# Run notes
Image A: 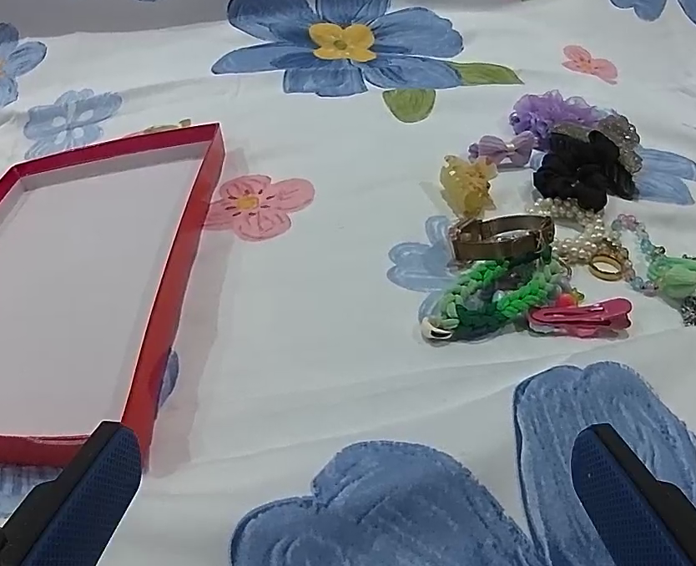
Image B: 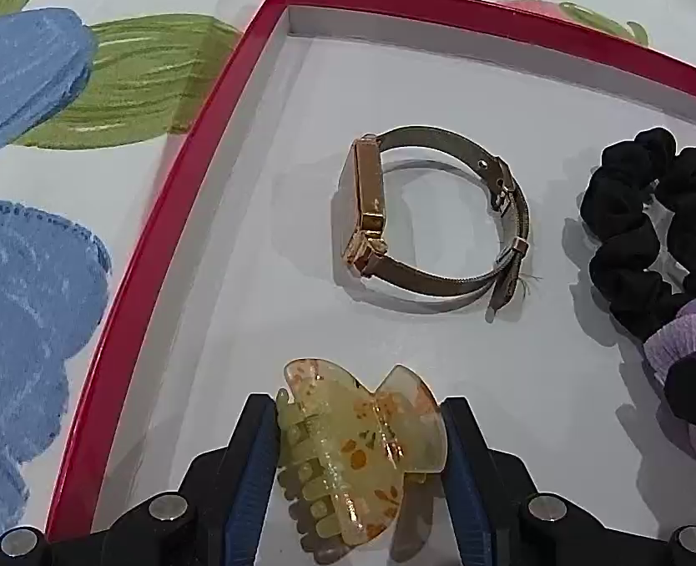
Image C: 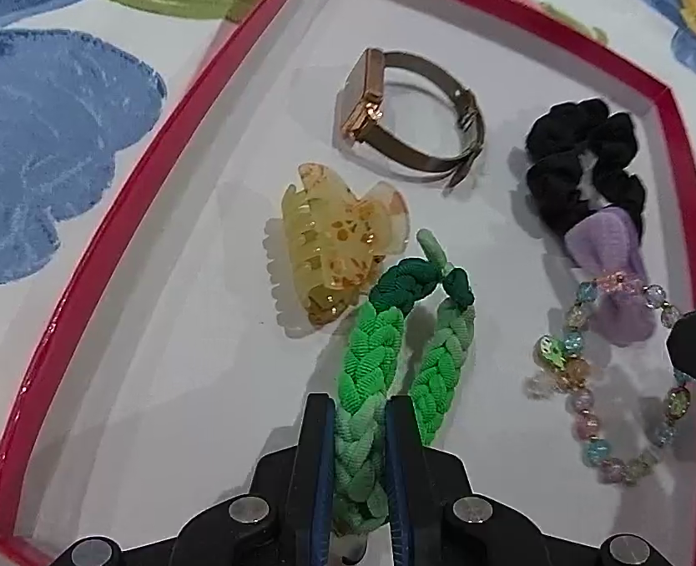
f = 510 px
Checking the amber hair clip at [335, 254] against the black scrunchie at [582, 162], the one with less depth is the amber hair clip.
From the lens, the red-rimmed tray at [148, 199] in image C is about 5.5 inches away.
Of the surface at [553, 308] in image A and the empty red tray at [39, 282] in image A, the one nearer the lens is the surface at [553, 308] in image A.
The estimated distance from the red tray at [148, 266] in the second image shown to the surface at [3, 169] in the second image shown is 2.8 inches.
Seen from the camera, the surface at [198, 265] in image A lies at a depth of 12.1 inches.
